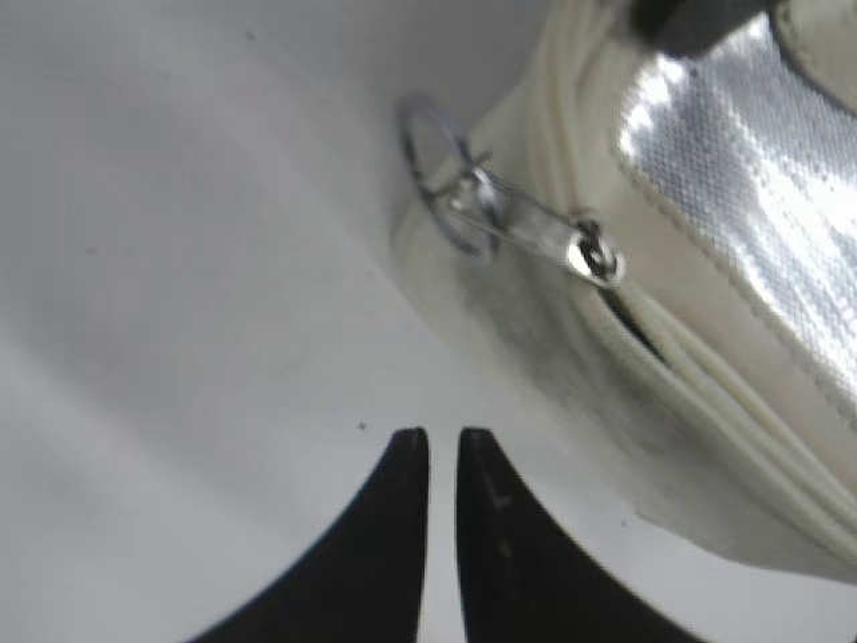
Question: Robot, how far are your fingertips from the track near 630,320 (centimeters)? Tell me briefly.
Answer: 4.6 cm, roughly.

